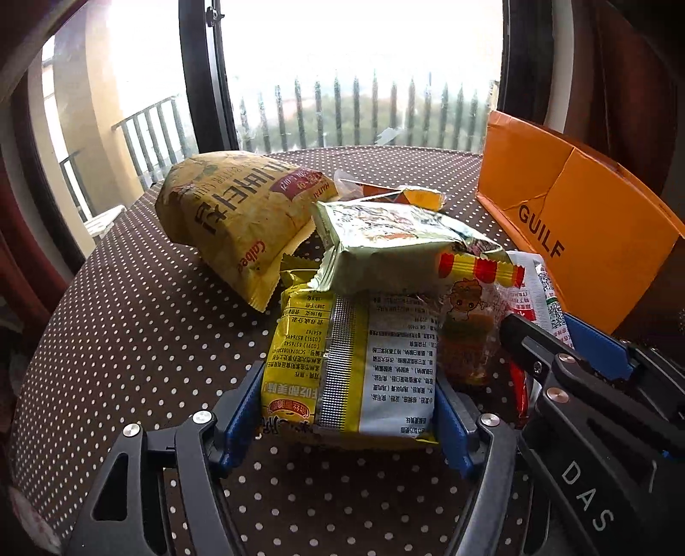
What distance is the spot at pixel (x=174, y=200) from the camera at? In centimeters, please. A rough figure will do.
16 centimeters
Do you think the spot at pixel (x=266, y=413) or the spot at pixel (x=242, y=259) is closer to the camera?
The spot at pixel (x=266, y=413)
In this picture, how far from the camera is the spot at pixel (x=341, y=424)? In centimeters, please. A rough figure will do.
9 centimeters
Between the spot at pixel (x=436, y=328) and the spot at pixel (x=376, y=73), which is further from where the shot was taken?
The spot at pixel (x=376, y=73)
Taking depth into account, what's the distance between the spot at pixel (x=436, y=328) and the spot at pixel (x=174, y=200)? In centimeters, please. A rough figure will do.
20 centimeters
